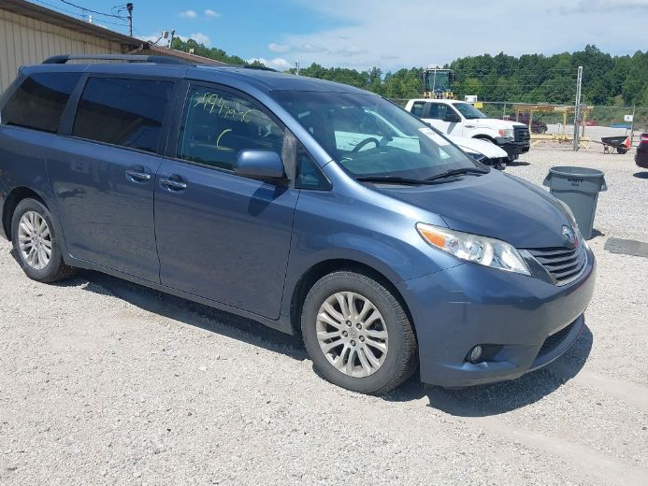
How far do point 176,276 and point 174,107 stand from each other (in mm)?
1174

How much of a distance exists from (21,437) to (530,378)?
9.76 ft

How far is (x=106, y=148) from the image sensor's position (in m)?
4.64

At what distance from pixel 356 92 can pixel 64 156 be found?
7.63 ft

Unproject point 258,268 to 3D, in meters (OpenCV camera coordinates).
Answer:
(-0.41, 0.16, 3.89)

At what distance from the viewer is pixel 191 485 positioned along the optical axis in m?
2.86

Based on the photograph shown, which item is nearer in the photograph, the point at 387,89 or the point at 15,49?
the point at 15,49

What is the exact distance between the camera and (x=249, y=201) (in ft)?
12.7

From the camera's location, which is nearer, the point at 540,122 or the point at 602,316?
the point at 602,316

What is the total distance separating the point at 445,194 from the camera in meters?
3.70

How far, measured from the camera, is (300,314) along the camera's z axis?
3.89 meters

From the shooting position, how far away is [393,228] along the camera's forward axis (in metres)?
3.39

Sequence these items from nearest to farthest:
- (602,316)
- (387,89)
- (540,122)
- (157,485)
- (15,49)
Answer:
(157,485), (602,316), (15,49), (540,122), (387,89)

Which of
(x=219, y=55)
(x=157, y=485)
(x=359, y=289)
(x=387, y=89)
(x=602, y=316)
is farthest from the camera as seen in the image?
(x=387, y=89)

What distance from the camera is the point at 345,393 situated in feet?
12.1

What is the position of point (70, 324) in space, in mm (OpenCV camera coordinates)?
(-1863, 601, 4622)

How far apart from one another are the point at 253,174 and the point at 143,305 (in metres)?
1.95

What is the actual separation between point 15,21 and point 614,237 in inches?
582

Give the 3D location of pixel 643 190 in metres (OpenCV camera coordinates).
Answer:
(6.75, -1.12, 12.87)

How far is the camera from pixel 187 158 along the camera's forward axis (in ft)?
13.9

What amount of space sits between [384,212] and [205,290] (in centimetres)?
144

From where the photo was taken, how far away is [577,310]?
145 inches
